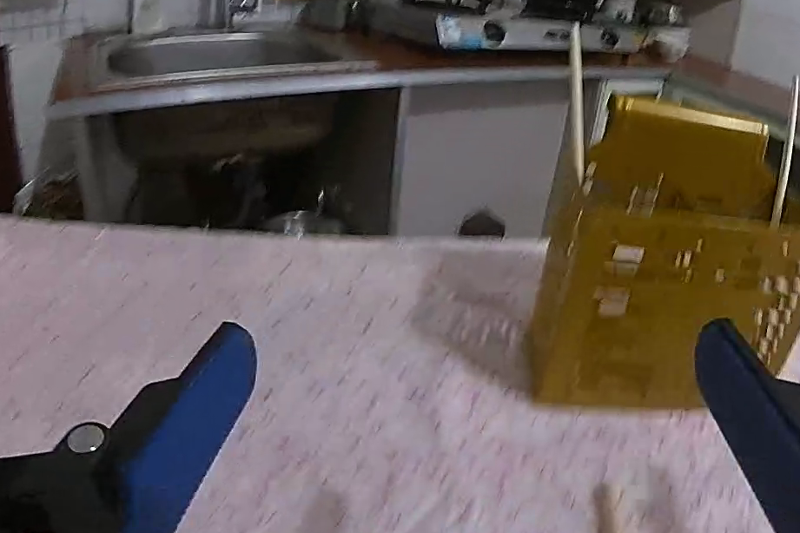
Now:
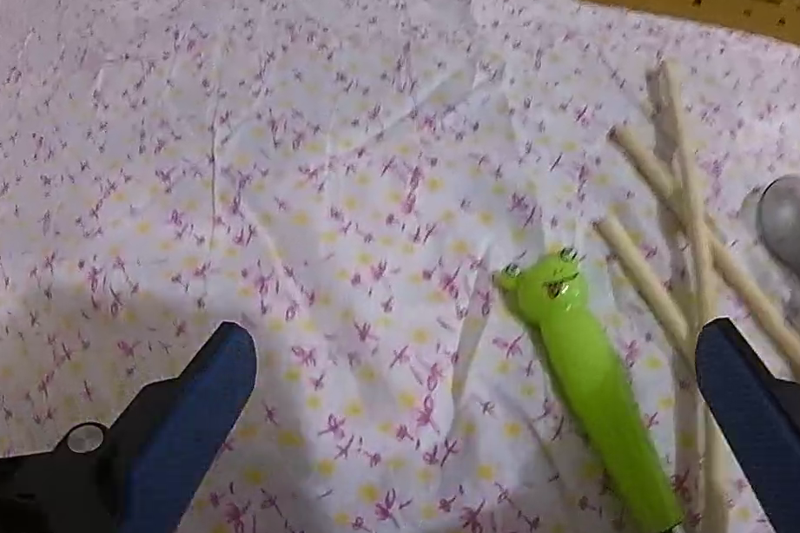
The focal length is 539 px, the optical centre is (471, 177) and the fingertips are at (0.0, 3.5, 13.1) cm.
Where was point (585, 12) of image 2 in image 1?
[540, 422]
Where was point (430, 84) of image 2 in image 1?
[411, 520]
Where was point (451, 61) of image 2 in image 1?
[427, 496]
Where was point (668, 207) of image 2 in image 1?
out of view
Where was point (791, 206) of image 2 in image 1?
out of view
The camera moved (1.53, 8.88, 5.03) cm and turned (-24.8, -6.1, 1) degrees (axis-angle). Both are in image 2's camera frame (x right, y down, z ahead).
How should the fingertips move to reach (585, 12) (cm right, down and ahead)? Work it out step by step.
In image 1: (540, 422)
Lens distortion: too large to triangulate
Depth by eye ~ 24.9 cm
Right of the camera ~ 5.5 cm
Down from the camera ~ -8.0 cm
Offset = (right, down, depth) - fingertips = (5.5, -8.0, 24.9) - (0.0, 3.5, 13.1) = (5.5, -11.5, 11.8) cm
Is that point where the fingertips would close? no
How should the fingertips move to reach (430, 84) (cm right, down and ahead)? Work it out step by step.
In image 1: (411, 520)
Lens distortion: too large to triangulate
Depth by eye ~ 20.2 cm
Right of the camera = (x - centre x) * depth / focal length = (430 - 471) * 20.2 / 539 = -1.5 cm
Down from the camera = (y - centre y) * depth / focal length = (84 - 177) * 20.2 / 539 = -3.5 cm
Offset = (right, down, depth) - fingertips = (-1.5, -3.5, 20.2) - (0.0, 3.5, 13.1) = (-1.5, -7.0, 7.1) cm
Is that point where the fingertips would close? no
